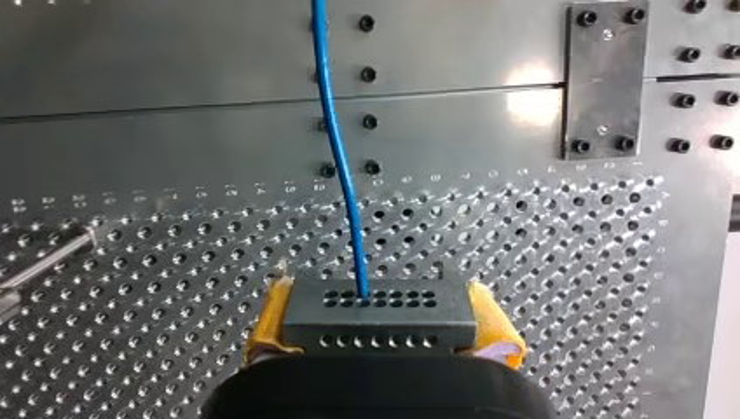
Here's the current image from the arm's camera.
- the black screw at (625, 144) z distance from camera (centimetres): 35.4
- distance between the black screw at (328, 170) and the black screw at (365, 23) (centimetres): 9.6
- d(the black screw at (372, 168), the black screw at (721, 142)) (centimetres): 24.0
